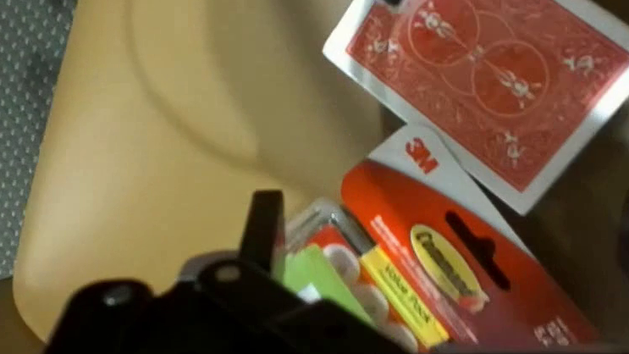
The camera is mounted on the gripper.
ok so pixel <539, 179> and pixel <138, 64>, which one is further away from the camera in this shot pixel <138, 64>
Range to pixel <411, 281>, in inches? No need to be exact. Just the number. 9
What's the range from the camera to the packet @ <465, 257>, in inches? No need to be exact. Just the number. 9
